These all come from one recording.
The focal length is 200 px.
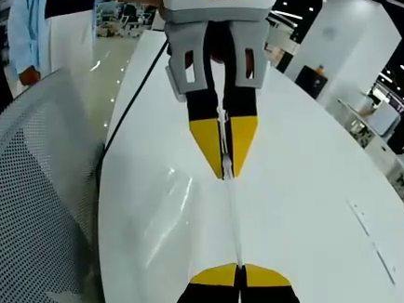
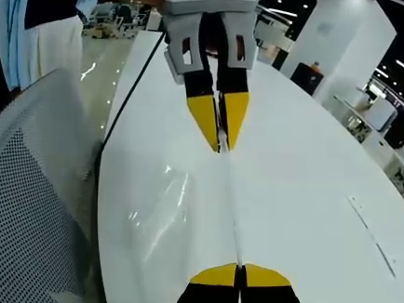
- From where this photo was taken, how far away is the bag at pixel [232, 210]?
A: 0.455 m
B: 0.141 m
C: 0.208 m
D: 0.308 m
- D
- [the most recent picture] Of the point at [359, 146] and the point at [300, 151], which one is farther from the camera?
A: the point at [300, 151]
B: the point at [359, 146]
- B
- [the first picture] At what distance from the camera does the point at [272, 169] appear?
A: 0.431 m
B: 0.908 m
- A
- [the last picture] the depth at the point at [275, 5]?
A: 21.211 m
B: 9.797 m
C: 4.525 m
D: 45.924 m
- C
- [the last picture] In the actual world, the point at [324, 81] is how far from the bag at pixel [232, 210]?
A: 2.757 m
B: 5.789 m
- A
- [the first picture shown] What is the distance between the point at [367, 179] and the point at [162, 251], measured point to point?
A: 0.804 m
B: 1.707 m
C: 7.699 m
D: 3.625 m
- A
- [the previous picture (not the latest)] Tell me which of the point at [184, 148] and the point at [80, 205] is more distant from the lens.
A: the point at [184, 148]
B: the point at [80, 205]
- A
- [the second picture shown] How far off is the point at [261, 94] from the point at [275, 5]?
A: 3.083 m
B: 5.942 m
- B
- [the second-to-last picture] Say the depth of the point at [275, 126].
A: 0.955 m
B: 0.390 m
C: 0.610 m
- C
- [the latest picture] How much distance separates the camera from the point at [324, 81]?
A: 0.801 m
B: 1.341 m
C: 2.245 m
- C
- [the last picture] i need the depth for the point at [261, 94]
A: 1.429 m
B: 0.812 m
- B
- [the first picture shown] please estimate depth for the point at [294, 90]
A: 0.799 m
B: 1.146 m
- B
